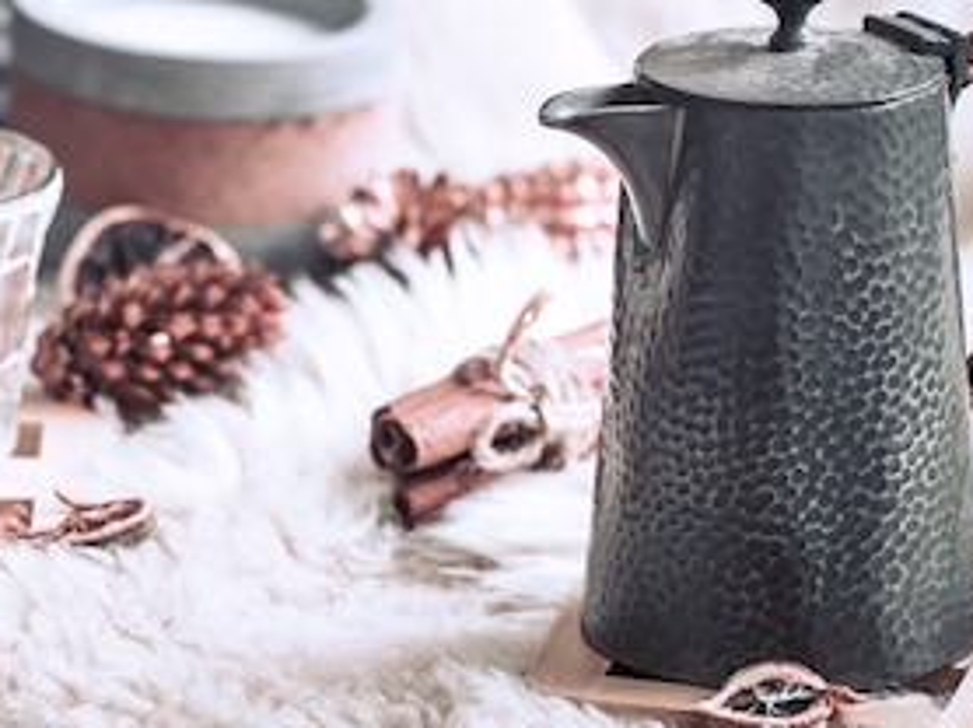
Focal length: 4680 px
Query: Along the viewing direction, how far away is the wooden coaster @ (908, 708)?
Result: 1150 millimetres
